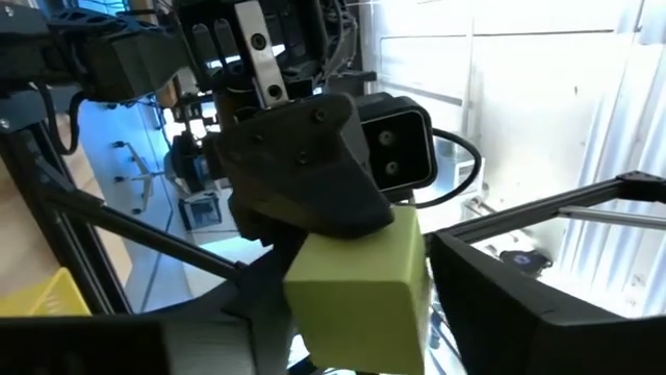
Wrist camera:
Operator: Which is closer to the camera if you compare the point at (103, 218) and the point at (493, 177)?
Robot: point at (103, 218)
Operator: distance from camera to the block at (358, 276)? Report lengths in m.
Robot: 0.07
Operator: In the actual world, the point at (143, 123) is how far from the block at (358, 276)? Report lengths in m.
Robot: 4.33
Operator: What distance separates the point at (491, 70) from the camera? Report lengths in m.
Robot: 3.02
